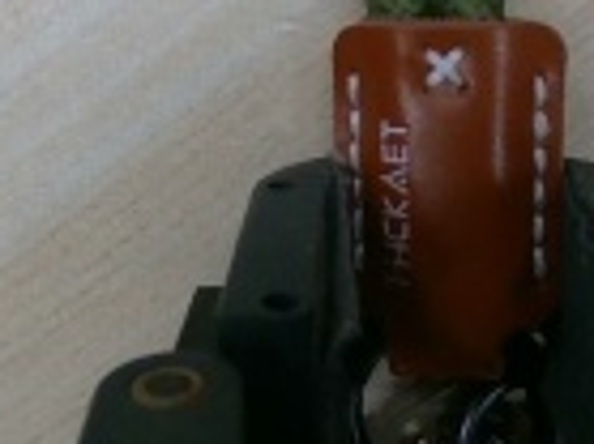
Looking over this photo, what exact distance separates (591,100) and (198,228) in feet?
0.166

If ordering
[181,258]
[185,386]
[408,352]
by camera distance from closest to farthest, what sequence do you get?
[185,386]
[408,352]
[181,258]

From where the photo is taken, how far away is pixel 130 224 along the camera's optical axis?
115 millimetres

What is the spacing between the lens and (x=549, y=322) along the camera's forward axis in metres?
0.091

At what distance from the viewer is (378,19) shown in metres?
0.087

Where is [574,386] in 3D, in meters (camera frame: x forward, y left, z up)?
(0.085, -0.026, -0.015)

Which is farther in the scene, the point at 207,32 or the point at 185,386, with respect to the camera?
the point at 207,32

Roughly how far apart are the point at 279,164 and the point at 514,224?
0.115 ft

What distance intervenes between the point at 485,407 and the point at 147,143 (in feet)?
0.166

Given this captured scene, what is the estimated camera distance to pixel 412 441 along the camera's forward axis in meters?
0.098

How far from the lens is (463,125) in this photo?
0.086 meters

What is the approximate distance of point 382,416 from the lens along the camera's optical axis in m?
0.100

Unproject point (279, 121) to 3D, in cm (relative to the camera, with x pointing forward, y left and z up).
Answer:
(11.2, 0.2, 1.2)

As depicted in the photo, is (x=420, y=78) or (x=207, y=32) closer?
(x=420, y=78)

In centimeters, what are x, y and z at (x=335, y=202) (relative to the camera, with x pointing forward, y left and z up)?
(8.9, -0.4, 0.2)

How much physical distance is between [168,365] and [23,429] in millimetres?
56

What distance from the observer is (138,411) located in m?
0.068

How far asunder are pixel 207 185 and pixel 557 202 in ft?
0.145

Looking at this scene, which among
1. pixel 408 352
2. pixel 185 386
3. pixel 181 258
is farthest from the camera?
pixel 181 258

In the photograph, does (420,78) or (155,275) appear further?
(155,275)

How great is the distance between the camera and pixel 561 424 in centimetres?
8.9

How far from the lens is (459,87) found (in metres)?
0.085
